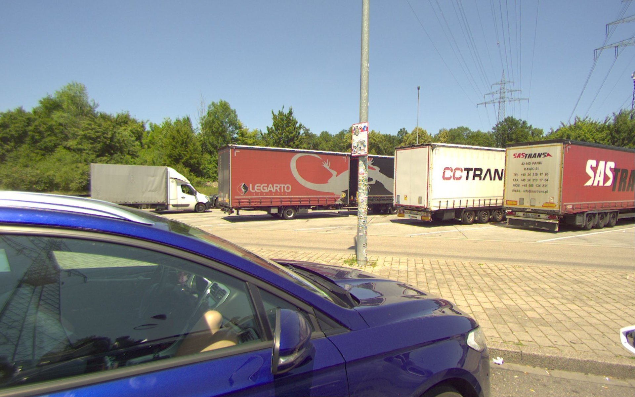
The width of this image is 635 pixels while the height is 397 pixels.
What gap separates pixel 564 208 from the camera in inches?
577

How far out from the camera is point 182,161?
37941mm

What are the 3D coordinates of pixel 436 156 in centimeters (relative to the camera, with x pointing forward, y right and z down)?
(1600, 571, -210)

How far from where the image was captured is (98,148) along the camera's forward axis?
35.9 m

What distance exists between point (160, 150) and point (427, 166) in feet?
108

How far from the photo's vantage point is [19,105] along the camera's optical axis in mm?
39446

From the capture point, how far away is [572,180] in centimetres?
1502

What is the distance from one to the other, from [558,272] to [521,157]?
11348 millimetres

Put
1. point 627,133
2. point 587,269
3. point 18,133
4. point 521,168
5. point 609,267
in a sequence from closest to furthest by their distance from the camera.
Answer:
point 587,269 → point 609,267 → point 521,168 → point 627,133 → point 18,133

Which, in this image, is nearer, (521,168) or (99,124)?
(521,168)

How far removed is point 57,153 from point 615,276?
44743 millimetres

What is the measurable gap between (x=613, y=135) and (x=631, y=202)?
23493 mm

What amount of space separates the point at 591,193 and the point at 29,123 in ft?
182

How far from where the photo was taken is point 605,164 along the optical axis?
54.1ft

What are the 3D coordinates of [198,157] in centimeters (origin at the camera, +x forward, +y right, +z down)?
(3766, -1400, -476)

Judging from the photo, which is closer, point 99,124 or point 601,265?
point 601,265

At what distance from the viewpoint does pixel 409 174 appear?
55.5 feet

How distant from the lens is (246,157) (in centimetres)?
1769

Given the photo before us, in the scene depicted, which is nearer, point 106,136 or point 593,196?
point 593,196

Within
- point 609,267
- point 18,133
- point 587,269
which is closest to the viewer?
point 587,269

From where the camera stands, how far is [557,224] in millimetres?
16755

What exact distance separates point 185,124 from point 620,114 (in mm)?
51818

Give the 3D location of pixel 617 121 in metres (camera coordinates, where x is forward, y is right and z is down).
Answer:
(35.61, 32.51, -8.37)
